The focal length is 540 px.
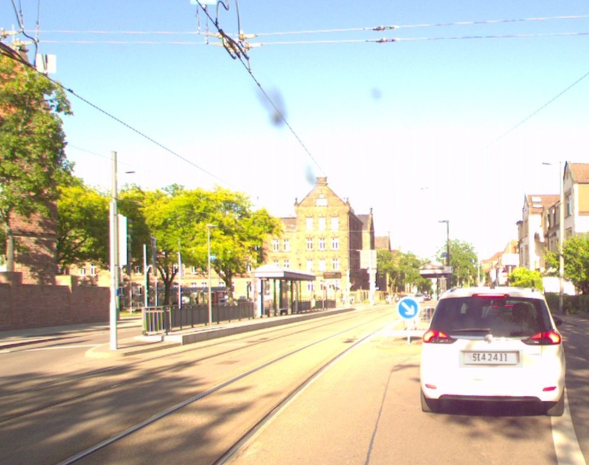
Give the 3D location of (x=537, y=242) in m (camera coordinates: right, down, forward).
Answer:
(29.48, 0.79, 61.20)

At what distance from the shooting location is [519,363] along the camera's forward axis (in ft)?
18.6

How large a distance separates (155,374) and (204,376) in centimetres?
159

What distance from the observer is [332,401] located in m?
7.88

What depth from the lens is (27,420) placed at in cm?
826

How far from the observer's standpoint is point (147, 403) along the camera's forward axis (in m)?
8.77

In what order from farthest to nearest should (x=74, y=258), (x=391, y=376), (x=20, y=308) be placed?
(x=74, y=258) → (x=20, y=308) → (x=391, y=376)

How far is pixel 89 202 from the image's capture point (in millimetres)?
65358

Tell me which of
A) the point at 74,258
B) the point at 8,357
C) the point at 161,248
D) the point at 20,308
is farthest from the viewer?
the point at 74,258

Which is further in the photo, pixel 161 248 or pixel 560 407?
pixel 161 248

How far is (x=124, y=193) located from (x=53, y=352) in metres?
62.0

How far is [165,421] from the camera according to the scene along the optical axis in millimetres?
7420

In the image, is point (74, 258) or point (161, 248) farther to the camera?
point (74, 258)

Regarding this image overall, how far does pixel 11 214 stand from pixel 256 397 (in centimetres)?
3939

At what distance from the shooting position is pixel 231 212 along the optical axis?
195 feet

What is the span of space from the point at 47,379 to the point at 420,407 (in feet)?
29.1

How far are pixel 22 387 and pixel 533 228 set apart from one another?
60370mm

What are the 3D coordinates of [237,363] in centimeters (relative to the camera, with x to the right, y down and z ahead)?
(-115, 301, 1324)

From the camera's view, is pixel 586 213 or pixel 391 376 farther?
pixel 586 213

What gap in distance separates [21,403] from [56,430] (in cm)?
250

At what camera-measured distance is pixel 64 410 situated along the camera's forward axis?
8.83 metres

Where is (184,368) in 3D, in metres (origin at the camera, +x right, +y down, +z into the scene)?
(-2.21, 3.00, 12.94)

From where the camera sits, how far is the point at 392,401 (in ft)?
24.6
